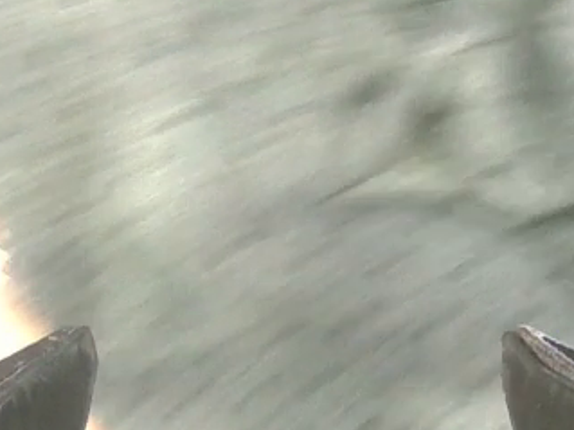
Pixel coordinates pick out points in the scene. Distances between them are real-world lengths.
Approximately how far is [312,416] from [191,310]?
7.6 cm

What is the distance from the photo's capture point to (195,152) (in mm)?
326

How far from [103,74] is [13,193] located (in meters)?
0.07

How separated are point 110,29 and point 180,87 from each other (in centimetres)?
4.2

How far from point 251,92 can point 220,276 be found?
8.6 cm

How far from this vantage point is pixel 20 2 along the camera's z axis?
0.33 metres

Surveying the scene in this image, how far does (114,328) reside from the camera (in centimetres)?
32.5

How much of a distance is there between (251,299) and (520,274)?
12.9cm

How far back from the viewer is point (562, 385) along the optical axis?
0.11 m

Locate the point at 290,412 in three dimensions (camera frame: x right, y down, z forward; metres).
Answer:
(0.002, 0.093, 0.329)

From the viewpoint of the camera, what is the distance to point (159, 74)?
33.0 cm

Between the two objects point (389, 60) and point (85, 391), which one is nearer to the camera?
point (85, 391)

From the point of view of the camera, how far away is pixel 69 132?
32.8cm

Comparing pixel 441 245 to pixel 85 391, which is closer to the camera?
pixel 85 391

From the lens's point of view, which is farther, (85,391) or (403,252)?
(403,252)

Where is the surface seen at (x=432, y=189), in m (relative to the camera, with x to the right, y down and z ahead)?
(0.069, -0.012, 0.338)

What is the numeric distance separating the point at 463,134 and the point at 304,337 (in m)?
0.12

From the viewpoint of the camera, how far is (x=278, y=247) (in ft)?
1.08

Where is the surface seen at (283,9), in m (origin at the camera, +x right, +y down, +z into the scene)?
(-0.002, -0.096, 0.338)

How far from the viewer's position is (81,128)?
1.074ft

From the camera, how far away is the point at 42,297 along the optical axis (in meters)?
0.33
